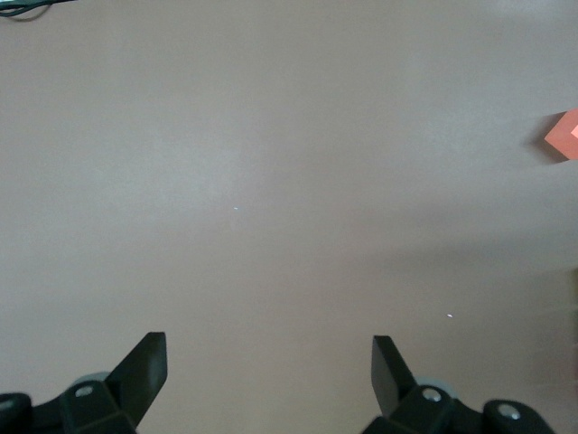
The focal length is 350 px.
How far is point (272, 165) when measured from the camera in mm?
625

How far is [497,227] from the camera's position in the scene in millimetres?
622

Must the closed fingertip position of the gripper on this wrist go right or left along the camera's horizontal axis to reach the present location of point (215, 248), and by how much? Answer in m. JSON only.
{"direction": "left", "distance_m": 0.130}

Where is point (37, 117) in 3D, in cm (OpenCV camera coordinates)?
(-46.4, -18.9, 63.3)

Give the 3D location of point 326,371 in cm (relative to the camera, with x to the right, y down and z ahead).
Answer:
(6.6, 28.4, 66.1)

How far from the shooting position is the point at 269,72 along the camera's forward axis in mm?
610

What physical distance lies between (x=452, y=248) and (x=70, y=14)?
2.605ft

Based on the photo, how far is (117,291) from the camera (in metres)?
0.660

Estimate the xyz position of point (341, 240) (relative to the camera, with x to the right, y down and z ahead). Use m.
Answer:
(0.090, 0.035, 0.634)

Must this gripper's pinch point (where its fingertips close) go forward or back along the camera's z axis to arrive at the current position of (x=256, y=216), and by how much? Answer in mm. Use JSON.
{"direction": "forward", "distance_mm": 472}

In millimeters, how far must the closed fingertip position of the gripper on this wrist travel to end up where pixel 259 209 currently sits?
480

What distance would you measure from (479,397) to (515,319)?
0.163m

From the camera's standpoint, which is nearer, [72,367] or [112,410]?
[112,410]

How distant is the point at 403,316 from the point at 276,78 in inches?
19.15

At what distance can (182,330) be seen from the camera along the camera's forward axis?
0.664 metres

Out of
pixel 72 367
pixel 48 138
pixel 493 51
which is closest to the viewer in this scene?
pixel 493 51

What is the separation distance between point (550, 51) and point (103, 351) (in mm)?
972

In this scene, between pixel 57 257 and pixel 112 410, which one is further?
pixel 57 257

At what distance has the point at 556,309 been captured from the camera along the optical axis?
0.632 meters

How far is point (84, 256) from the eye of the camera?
0.656m

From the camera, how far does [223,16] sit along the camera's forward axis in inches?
23.74

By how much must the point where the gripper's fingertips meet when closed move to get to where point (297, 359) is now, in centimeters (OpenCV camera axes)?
(2.1, 20.0, 49.7)

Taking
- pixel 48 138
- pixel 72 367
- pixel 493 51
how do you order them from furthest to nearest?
pixel 72 367 → pixel 48 138 → pixel 493 51

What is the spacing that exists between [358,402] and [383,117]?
53.2 cm

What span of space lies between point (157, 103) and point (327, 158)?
0.319 m

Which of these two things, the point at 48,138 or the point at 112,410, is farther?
the point at 48,138

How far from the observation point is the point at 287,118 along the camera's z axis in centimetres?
61.6
